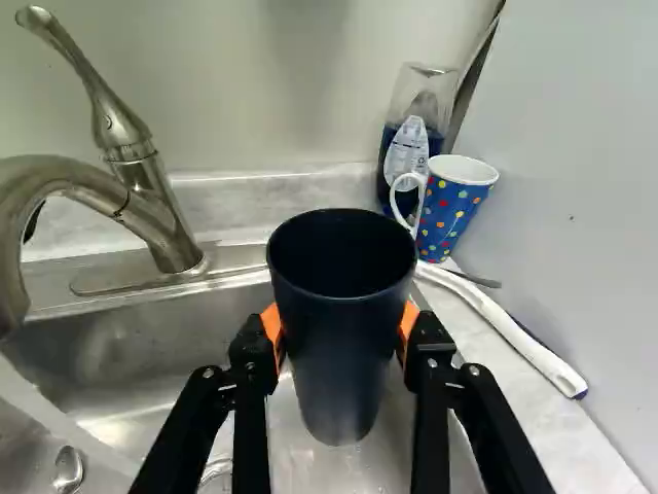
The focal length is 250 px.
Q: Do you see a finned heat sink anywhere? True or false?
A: False.
Q: Camera-to-pixel (107, 245) range? Say it as you would aloud.
A: Thirty-six centimetres.
Q: dist the plain off-white wall @ (227, 83) to pixel (240, 367)? Say it as you would aloud. If it isn't there, say "NOT_FOUND".
A: Thirty-five centimetres.
